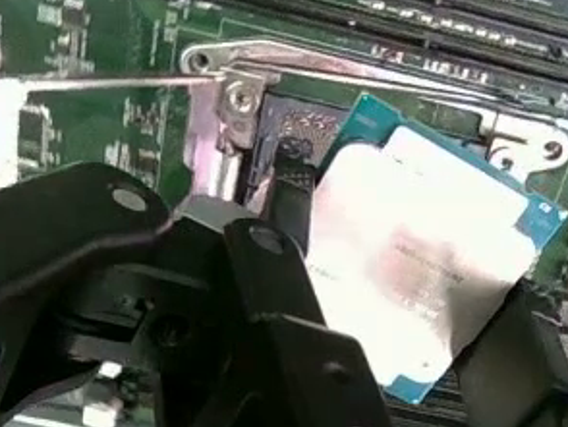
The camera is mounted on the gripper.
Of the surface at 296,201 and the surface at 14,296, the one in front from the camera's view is the surface at 14,296.
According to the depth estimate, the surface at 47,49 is 20.4 cm from the camera.
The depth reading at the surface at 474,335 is 15.0 cm.
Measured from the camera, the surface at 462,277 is 14.4 cm away.
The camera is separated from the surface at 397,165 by 13.7 cm.
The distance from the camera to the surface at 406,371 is 15.4 cm.
